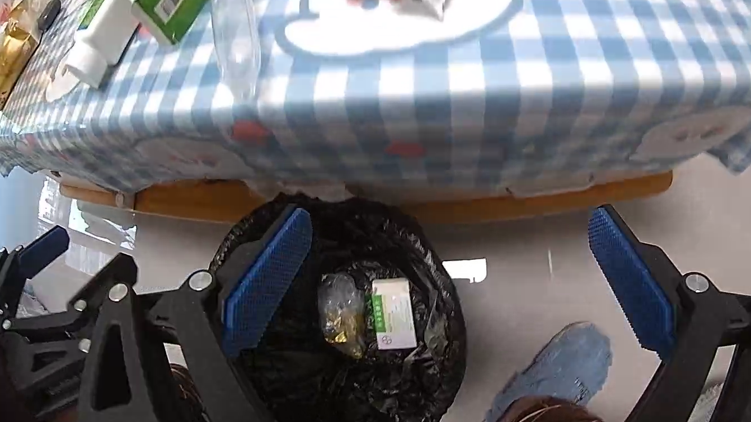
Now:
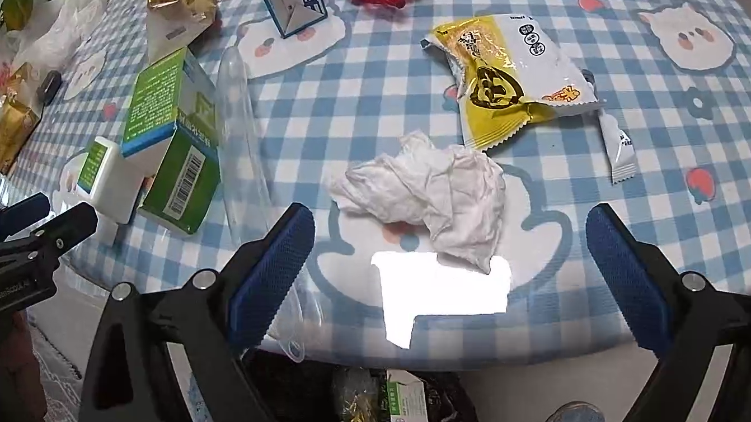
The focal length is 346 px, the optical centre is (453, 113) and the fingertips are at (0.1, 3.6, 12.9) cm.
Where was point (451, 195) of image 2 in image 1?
out of view
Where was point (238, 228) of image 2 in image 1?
[219, 26]
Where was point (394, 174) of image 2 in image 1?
out of view
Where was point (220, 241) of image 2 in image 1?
[201, 40]
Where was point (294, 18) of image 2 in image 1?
out of view
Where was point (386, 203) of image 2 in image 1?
out of view
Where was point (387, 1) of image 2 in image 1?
out of view
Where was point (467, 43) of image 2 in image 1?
out of view
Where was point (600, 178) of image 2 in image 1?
out of view
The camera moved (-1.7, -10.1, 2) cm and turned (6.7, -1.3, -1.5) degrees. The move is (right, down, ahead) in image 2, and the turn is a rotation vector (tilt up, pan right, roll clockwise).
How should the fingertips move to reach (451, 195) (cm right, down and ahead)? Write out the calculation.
Match in image 1: out of view, so can't triangulate
Depth by eye: about 13.8 cm
Right of the camera = (x - centre x) * depth / focal length = (451 - 453) * 13.8 / 346 = -0.1 cm
Down from the camera = (y - centre y) * depth / focal length = (195 - 113) * 13.8 / 346 = 3.3 cm
Offset = (right, down, depth) - fingertips = (-0.1, 3.3, 13.8) - (0.1, 3.6, 12.9) = (-0.2, -0.3, 0.9) cm
Between the fingers? maybe
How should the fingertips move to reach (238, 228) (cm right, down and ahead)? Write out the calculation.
Match in image 1: (219, 26)
Lens distortion: too large to triangulate
Depth by eye: about 14.1 cm
Right of the camera: about -10.8 cm
Down from the camera: about 5.7 cm
Offset = (right, down, depth) - fingertips = (-10.8, 5.7, 14.1) - (0.1, 3.6, 12.9) = (-10.9, 2.1, 1.2) cm
Between the fingers? no
